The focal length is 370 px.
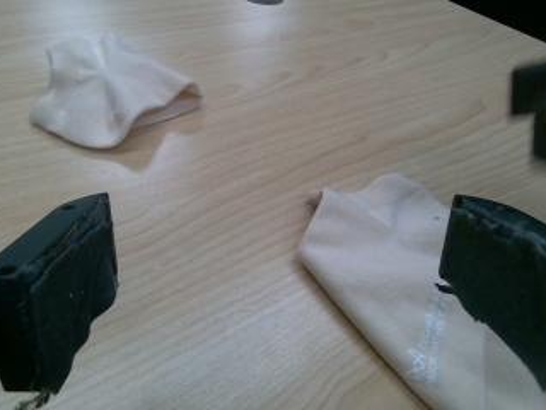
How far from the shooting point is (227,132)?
245mm

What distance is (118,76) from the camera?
0.750 feet

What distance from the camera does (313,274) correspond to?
17.9 centimetres

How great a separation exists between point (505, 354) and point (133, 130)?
8.93 inches

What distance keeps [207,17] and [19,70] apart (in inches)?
7.39

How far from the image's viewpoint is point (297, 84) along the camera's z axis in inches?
11.94

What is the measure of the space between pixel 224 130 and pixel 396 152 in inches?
4.62

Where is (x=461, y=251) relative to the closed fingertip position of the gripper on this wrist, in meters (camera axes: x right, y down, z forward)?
(0.045, 0.004, -0.022)

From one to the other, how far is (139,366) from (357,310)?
94mm

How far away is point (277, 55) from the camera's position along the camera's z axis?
334mm

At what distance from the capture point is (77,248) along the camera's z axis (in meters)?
0.072

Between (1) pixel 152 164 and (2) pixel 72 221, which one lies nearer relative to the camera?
(2) pixel 72 221

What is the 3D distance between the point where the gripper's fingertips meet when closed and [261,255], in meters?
0.070

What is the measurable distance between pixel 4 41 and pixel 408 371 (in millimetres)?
361

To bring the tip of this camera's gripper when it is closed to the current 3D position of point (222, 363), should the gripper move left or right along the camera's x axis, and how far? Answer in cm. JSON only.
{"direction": "left", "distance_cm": 1.9}

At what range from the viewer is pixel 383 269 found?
18.4cm

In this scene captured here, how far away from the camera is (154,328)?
14.7cm

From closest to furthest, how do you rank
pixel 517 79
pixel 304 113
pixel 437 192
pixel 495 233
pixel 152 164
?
pixel 495 233 < pixel 517 79 < pixel 152 164 < pixel 437 192 < pixel 304 113

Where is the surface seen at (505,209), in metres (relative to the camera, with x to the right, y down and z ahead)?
(0.051, 0.001, 0.087)

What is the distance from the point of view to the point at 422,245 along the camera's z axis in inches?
7.64

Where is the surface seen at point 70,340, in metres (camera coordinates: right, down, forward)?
(-0.040, 0.027, 0.070)

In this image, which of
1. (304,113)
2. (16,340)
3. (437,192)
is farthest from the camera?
(304,113)

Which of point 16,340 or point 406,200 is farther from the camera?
point 406,200

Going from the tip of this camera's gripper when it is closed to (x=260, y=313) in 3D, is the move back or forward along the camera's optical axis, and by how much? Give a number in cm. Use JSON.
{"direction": "forward", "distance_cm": 4.7}

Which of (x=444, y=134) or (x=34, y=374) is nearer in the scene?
(x=34, y=374)

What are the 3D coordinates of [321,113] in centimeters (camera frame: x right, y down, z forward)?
(3.5, -6.8, 27.8)

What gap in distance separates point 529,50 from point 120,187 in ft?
1.518
